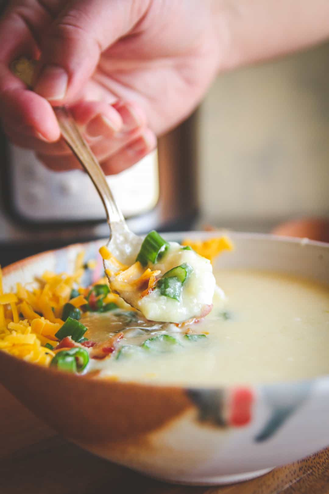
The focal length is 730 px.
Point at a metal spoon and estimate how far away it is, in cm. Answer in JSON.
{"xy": [93, 170], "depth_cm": 36.9}
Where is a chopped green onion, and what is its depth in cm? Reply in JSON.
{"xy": [71, 360], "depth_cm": 28.4}
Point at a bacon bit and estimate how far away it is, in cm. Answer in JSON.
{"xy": [106, 347], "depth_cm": 30.2}
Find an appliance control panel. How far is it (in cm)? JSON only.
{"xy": [77, 191], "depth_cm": 52.1}
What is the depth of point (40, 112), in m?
0.37
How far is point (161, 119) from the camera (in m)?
0.53
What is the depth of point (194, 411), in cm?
23.4
